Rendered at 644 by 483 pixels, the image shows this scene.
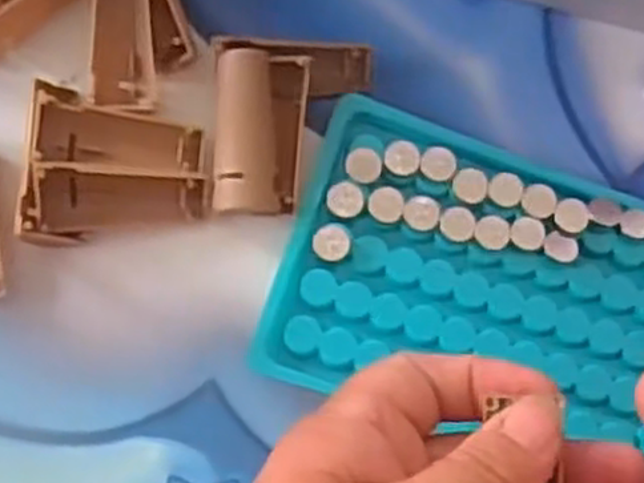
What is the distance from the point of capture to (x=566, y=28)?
332mm

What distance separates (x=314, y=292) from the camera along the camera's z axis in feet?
1.00

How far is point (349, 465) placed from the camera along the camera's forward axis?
21.7 centimetres

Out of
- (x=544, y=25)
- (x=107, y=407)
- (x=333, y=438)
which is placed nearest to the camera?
(x=333, y=438)

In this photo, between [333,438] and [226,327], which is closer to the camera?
[333,438]

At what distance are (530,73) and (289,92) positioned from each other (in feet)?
0.27

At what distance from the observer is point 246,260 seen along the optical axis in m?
0.31

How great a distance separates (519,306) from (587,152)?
0.06 metres

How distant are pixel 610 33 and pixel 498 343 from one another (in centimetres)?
11.6

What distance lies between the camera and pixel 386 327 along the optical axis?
0.30 m

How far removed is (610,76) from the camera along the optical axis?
12.99 inches

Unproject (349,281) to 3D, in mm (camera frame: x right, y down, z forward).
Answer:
(9, 13, 308)

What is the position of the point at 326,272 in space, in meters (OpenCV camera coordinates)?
(0.002, 0.010, 0.308)

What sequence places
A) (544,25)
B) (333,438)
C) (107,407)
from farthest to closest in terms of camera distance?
1. (544,25)
2. (107,407)
3. (333,438)

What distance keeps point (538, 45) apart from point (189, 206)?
13.0cm

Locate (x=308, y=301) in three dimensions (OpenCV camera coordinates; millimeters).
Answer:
(-4, 19, 305)

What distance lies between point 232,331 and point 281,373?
0.067ft

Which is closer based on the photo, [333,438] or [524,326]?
[333,438]

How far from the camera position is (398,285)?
307 mm

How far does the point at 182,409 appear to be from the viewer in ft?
0.99

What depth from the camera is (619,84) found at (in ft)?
1.08
